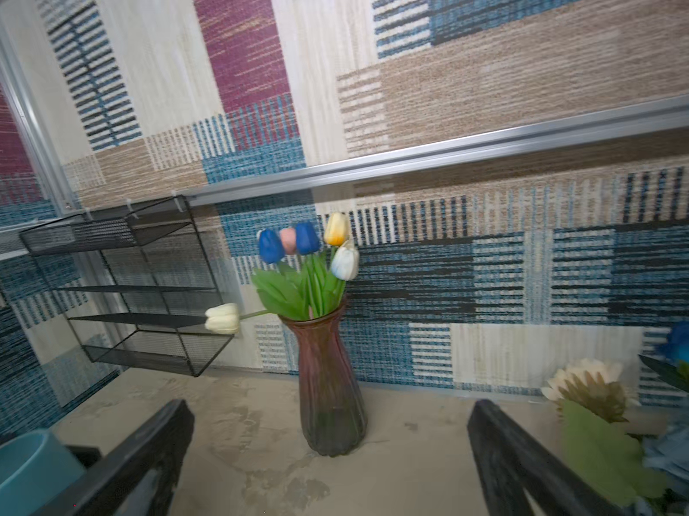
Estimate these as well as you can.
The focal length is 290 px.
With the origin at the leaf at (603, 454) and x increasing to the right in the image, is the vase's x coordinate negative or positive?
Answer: negative
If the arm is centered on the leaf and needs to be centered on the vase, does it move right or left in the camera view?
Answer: left
